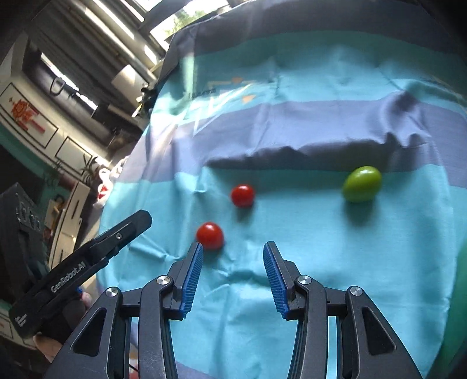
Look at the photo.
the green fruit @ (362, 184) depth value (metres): 0.136
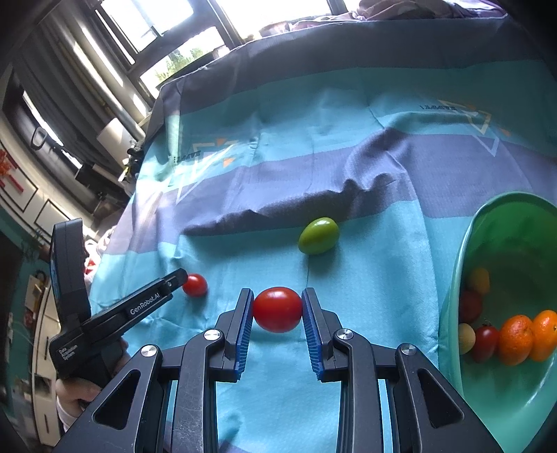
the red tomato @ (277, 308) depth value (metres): 0.106
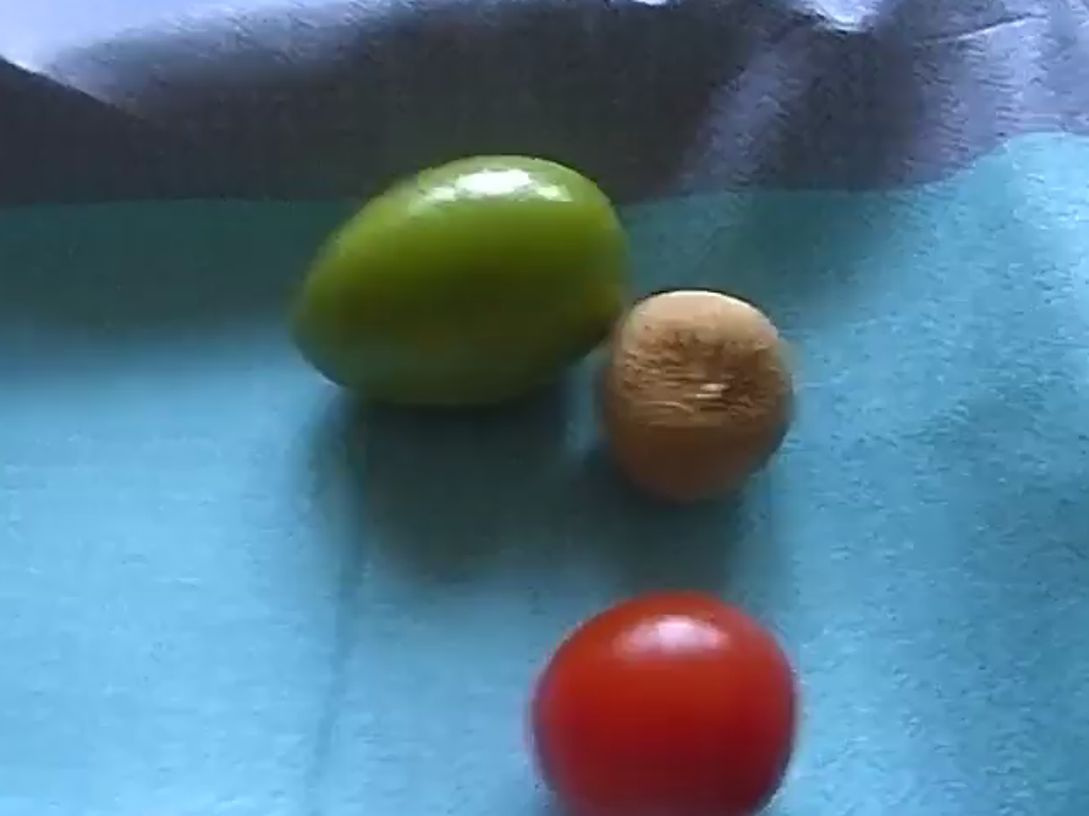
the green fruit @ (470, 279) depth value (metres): 0.121
